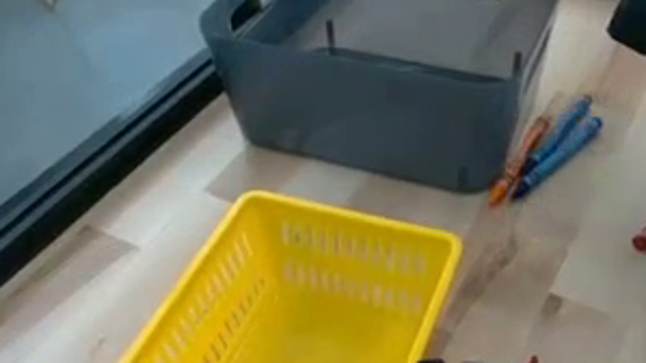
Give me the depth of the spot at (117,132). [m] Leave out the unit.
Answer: 0.464
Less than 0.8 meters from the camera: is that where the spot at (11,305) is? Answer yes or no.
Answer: Yes.
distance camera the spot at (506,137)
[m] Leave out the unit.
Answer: 0.400
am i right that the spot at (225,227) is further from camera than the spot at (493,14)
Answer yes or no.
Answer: No.
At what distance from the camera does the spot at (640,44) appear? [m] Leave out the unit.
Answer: 0.336
